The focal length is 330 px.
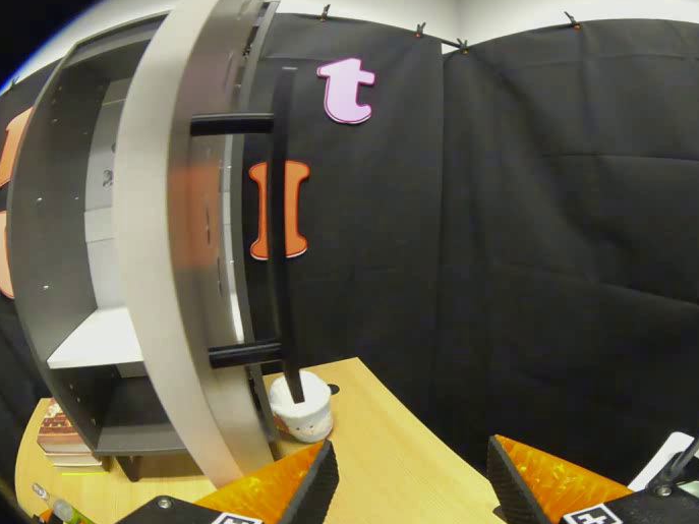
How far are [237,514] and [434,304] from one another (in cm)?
110.5

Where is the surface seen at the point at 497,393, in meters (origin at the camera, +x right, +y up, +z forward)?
(0.440, -0.450, 0.839)

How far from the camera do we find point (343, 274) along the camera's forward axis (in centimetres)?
93.8

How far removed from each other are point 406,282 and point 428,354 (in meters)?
0.344

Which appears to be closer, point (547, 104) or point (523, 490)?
point (523, 490)

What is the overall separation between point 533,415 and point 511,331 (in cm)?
29.3

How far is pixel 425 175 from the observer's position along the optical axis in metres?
1.007

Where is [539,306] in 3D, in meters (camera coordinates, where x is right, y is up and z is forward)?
(0.485, -0.123, 0.724)

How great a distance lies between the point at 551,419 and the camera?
65.1cm

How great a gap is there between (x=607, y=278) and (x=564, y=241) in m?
0.153

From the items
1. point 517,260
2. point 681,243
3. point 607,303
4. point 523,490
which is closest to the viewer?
point 523,490

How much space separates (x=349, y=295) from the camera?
958mm

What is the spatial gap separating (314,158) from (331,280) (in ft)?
1.276

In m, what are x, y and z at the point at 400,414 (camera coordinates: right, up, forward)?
(0.104, -0.386, 0.649)

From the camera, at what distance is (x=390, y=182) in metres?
0.957

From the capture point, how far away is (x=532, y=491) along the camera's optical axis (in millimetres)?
69

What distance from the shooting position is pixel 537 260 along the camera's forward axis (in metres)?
0.732

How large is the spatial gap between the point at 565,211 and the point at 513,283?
26.9cm

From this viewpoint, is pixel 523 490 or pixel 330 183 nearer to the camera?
pixel 523 490

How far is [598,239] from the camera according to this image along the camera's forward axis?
0.575 metres

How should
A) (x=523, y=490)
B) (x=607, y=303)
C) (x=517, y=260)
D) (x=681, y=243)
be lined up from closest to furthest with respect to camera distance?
1. (x=523, y=490)
2. (x=681, y=243)
3. (x=607, y=303)
4. (x=517, y=260)

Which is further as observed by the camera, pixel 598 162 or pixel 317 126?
pixel 317 126

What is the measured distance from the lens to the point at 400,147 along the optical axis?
0.953m
